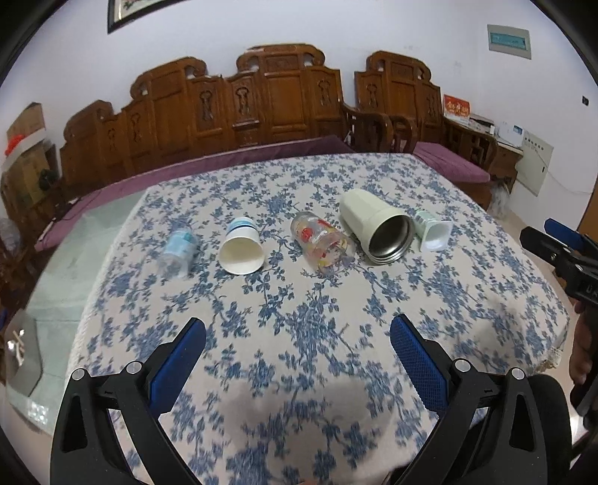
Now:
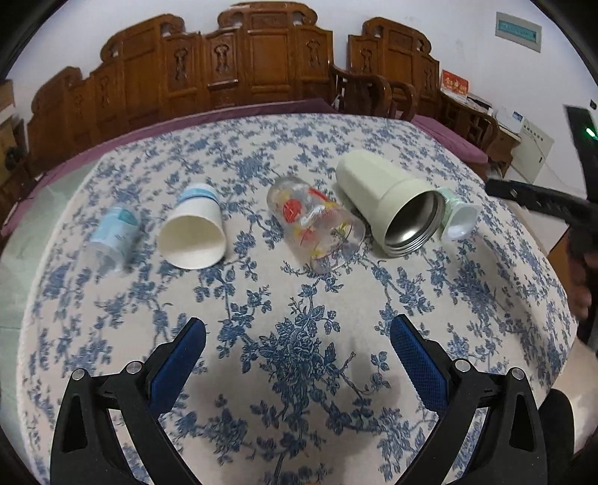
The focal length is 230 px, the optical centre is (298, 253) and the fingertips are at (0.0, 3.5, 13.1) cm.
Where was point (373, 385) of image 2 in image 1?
[361, 345]
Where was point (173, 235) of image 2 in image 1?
[227, 252]
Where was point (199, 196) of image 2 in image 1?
[244, 225]
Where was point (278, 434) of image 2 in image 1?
[295, 374]
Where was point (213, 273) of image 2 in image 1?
[255, 277]
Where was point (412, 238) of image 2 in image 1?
[394, 251]
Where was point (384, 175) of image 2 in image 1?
[368, 207]
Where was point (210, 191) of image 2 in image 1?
[251, 222]
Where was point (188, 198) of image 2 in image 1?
[237, 227]
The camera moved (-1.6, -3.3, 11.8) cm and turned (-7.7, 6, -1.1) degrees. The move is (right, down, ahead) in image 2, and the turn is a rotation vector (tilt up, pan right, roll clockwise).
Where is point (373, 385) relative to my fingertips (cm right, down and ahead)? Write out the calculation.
Match in image 1: (361, 345)
Lens distortion: too large to triangulate
Depth by eye ~ 16.3 cm
Right of the camera ~ 6.3 cm
Down from the camera ~ 11.1 cm
Offset = (right, down, depth) - fingertips = (6.3, 11.1, 16.3) - (0.0, 3.5, 13.1) = (6.3, 7.6, 3.2) cm
Is that point where the fingertips would close? no
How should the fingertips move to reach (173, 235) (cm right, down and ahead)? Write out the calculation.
Match in image 1: (227, 252)
Lens distortion: too large to triangulate
Depth by eye ~ 19.8 cm
Right of the camera ~ -12.1 cm
Down from the camera ~ -1.7 cm
Offset = (right, down, depth) - fingertips = (-12.1, -1.7, 19.8) - (0.0, 3.5, 13.1) = (-12.1, -5.2, 6.7) cm
Is that point where the fingertips would close? no
